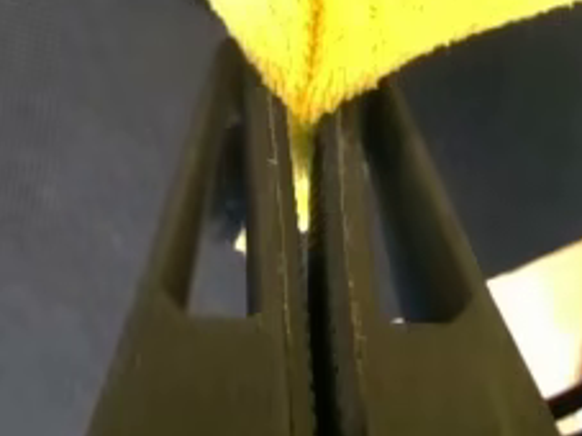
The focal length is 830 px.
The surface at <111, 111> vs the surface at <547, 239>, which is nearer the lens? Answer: the surface at <111, 111>
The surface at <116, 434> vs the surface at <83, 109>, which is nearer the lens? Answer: the surface at <116, 434>
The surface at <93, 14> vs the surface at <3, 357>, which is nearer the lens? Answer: the surface at <93, 14>
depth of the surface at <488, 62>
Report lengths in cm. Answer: ~19.0 cm
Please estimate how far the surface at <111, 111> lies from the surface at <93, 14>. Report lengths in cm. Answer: ~2.6 cm
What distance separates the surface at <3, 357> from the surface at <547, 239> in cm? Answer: ~15.7 cm
